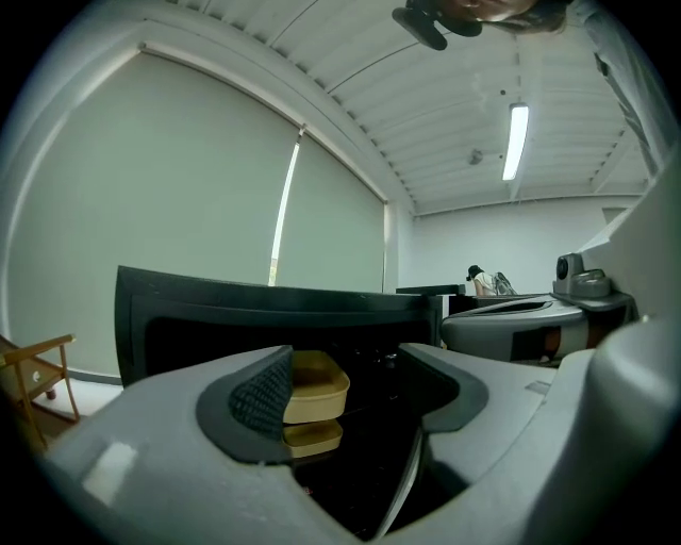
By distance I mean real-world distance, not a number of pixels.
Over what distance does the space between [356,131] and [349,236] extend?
1.247 meters

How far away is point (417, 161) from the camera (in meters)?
1.940

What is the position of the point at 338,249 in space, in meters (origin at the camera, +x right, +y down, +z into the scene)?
(-0.038, -0.216, 1.626)

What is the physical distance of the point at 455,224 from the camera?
2.727 meters

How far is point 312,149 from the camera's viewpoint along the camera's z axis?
4.462 feet

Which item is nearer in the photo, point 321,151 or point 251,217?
point 251,217

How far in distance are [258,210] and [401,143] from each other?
76.33 inches

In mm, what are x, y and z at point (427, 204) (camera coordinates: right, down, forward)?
(1748, -1362, 2964)

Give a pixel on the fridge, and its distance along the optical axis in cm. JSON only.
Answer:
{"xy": [255, 309], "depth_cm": 11.4}

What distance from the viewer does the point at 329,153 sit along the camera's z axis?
60.80 inches

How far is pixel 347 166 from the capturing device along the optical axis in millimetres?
1775

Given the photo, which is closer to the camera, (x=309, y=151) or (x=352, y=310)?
(x=352, y=310)

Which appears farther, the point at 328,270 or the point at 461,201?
the point at 461,201

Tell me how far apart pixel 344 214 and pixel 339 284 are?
0.770 metres

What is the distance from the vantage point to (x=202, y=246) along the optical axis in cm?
72.7

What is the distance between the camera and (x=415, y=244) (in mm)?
3160

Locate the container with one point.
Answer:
(317, 386)

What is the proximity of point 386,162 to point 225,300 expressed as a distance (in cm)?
261.5

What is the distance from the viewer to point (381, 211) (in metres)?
2.454
